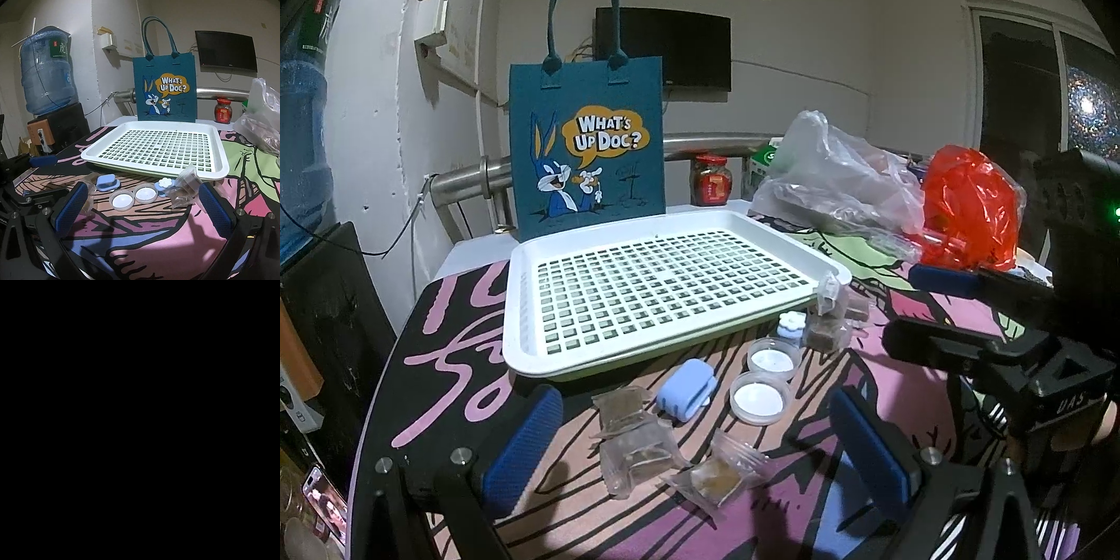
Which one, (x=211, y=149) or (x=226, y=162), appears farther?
(x=211, y=149)

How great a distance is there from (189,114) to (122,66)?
531 millimetres

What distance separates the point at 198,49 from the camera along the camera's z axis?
47.24 inches

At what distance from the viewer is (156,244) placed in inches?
4.94

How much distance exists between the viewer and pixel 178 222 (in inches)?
5.97

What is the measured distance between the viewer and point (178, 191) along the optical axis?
18.1cm

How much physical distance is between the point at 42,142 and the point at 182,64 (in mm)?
651

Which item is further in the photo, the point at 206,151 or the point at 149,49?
the point at 149,49

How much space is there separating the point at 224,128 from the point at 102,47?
0.678 metres

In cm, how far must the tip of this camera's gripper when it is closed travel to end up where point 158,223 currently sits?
8.2

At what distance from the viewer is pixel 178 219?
0.157 m

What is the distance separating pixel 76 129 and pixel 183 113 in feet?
1.596

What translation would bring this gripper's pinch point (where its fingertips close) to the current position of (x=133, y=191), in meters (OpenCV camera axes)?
(-0.015, 0.044, 0.079)

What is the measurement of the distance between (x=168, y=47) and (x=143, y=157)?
163.0cm

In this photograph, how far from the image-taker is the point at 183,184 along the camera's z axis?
0.174 meters

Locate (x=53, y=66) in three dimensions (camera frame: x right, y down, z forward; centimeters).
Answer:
(-35.5, -30.6, 39.3)

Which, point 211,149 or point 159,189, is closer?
point 159,189

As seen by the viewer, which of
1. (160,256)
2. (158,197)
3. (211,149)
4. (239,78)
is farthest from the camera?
(239,78)

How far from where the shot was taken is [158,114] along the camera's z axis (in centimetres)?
55.9

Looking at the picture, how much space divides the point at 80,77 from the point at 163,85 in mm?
432

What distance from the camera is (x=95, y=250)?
11.9 cm

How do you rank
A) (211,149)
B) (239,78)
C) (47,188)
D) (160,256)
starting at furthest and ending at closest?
(239,78), (211,149), (47,188), (160,256)

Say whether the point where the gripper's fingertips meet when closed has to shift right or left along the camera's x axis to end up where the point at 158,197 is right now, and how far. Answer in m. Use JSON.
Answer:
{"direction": "right", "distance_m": 0.027}

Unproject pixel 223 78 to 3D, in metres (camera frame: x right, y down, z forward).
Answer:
(0.992, -0.756, 1.234)

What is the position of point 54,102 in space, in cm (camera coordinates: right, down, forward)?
(-35.8, -15.8, 45.6)

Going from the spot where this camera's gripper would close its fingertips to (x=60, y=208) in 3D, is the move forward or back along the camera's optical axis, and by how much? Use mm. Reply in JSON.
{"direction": "back", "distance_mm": 62}

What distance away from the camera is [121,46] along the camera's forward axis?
2.278 feet
